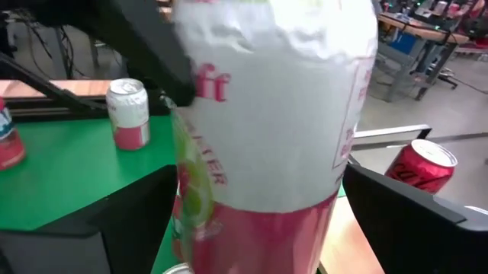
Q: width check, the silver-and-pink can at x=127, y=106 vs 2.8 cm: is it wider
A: yes
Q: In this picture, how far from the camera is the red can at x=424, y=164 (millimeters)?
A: 311 mm.
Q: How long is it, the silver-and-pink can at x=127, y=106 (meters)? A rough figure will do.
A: My estimate is 0.13 m.
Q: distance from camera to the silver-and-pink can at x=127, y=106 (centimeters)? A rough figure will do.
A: About 41 cm from the camera.
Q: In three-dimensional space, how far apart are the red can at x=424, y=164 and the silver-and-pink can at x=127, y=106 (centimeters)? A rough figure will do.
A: Around 44 cm.
